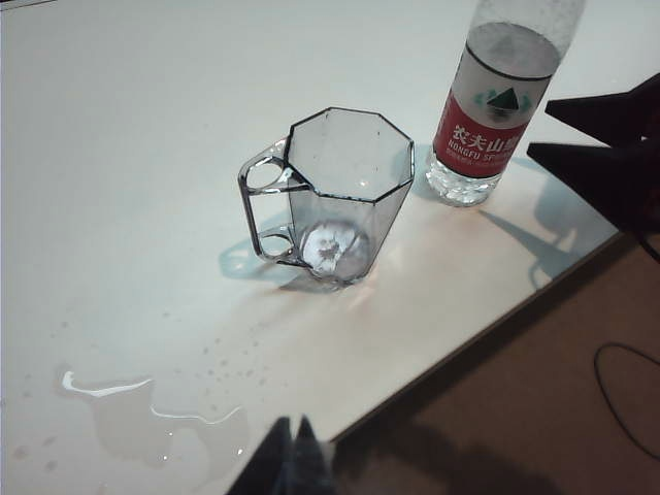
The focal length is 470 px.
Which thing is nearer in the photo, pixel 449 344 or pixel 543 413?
pixel 449 344

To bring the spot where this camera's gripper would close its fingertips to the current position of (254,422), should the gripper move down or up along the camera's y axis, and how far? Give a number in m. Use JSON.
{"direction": "down", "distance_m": 0.068}

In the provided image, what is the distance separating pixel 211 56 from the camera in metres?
0.495

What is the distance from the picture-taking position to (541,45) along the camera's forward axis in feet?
0.987

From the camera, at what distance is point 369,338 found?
32.6 centimetres

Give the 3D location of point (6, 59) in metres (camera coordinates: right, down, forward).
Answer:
(-0.329, -0.188, 0.462)

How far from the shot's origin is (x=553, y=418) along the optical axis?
3.216ft

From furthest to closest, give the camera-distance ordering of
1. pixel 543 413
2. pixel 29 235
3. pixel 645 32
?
pixel 543 413
pixel 645 32
pixel 29 235

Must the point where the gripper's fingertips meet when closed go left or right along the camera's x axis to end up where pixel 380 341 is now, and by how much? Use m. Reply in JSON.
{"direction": "right", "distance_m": 0.038}

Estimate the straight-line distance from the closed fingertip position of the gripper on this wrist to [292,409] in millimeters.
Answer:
208

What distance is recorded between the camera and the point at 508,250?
15.05 inches

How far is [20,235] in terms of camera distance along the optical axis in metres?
0.346

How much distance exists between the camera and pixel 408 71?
20.14 inches

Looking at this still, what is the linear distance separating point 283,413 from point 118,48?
414 mm

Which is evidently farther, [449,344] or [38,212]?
[38,212]

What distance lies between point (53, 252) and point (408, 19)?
18.48 inches

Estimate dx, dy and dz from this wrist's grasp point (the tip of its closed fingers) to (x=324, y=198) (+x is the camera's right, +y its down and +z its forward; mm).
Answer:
(1, -67, 175)

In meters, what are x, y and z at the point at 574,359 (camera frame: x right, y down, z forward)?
(0.533, 0.250, 1.062)

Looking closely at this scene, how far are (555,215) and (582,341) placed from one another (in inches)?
32.10

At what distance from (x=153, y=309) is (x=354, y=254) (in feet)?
0.470

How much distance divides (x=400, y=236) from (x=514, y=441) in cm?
75.2

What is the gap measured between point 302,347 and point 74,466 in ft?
0.478

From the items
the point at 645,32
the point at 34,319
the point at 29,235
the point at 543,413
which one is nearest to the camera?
the point at 34,319

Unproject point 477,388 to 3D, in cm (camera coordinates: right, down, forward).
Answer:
(29.5, 29.6, 99.7)

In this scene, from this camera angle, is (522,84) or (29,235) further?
(29,235)

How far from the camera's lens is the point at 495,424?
0.959 m

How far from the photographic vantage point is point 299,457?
8.8cm
